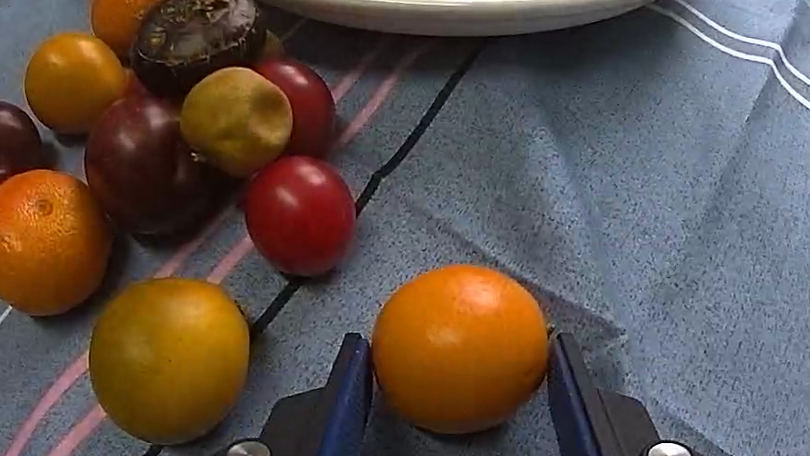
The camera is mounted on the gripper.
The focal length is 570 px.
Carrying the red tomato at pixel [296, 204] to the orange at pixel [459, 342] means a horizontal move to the right in the frame.
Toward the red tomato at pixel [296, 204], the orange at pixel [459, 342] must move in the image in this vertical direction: up.
